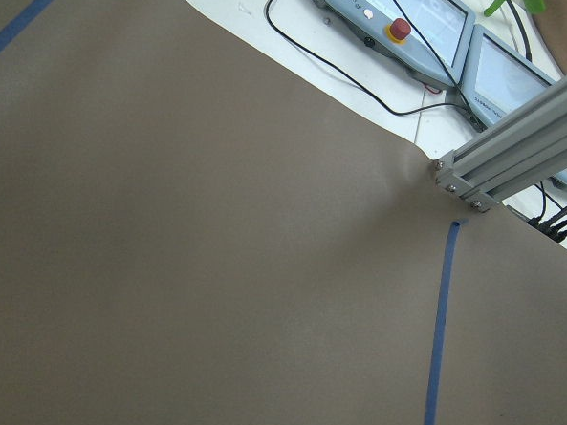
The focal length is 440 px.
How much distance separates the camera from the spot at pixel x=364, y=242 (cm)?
38.2 centimeters

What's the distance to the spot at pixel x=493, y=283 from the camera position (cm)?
43.3 centimeters

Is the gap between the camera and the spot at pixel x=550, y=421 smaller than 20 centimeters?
No

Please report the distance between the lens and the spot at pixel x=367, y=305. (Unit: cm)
35.5 centimeters

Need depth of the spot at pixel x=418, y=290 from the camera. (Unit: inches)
15.2 inches

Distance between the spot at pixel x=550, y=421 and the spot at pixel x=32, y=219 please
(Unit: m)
0.448 meters

